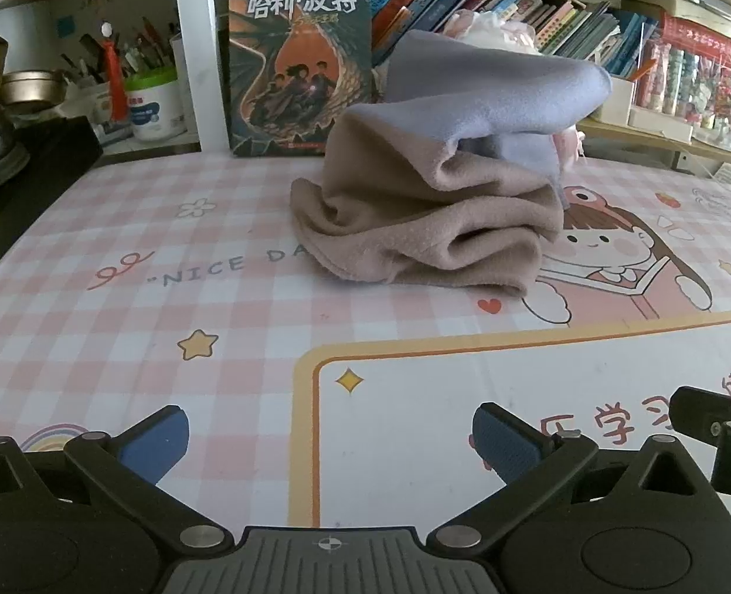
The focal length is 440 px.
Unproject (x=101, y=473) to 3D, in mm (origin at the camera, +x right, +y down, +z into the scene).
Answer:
(-52, 36, 71)

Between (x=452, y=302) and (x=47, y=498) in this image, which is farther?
(x=452, y=302)

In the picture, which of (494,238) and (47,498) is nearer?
(47,498)

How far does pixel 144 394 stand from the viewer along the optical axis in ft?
0.736

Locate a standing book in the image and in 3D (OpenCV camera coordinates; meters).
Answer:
(299, 57), at (-0.069, -0.266, 0.428)

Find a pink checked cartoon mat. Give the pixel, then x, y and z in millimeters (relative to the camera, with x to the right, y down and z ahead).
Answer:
(155, 321), at (-142, 16, 273)

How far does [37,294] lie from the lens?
11.58 inches

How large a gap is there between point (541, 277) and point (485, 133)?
125 mm

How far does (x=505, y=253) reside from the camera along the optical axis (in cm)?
30.6

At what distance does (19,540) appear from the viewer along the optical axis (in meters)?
0.044

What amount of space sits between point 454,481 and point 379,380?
0.072 meters

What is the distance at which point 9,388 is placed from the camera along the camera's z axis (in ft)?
0.712

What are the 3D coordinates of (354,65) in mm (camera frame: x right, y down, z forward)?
(-8, -249, 425)

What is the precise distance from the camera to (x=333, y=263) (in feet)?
0.961

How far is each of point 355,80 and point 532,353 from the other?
0.339 meters

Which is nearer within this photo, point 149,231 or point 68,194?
point 149,231

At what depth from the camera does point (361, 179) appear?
0.319 meters

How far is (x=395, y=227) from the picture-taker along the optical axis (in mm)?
277

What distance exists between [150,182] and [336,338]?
33.7 cm
